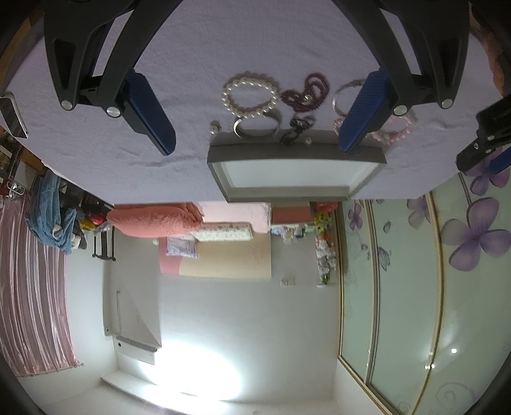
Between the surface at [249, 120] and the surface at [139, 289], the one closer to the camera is the surface at [249, 120].
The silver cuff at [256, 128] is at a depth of 285 millimetres.
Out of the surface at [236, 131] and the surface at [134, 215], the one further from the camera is the surface at [134, 215].
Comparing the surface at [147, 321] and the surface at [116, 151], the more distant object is the surface at [147, 321].
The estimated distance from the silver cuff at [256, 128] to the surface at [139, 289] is 2928 millimetres.
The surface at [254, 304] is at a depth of 2198 millimetres.
